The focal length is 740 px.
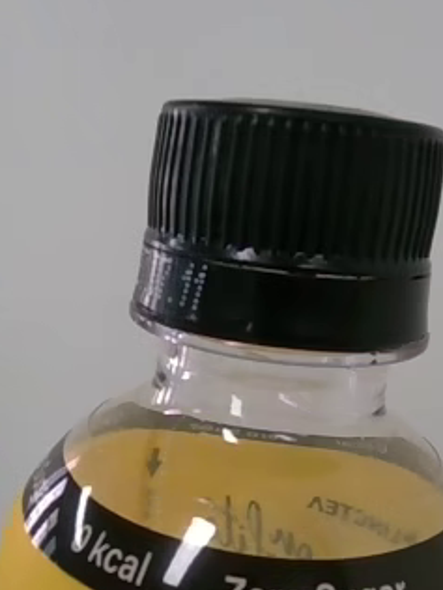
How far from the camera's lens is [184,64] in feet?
1.140

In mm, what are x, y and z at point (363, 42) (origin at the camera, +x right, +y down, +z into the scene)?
(53, -93, 293)

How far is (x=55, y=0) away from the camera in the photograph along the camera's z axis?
15.31 inches

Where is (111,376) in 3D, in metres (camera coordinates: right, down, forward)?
(-0.062, 0.047, 0.415)

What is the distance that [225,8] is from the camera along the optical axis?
33.0 centimetres

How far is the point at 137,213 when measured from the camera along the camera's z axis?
1.246ft

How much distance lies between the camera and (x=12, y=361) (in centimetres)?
47.1

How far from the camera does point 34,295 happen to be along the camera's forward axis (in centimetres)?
44.4

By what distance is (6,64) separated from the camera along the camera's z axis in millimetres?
420

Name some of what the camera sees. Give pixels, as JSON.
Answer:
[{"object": "black screw cap", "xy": [294, 241]}]

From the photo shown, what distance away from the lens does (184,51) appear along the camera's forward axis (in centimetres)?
34.7

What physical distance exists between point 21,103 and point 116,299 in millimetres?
119
